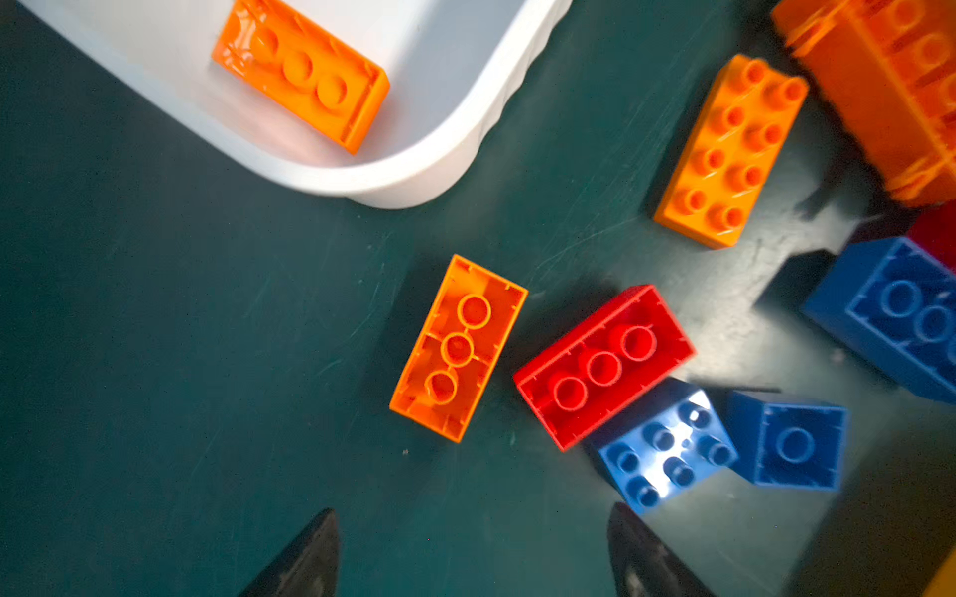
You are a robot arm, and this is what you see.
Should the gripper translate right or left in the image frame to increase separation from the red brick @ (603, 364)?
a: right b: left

b: left

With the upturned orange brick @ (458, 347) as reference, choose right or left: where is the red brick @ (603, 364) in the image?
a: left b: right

b: right

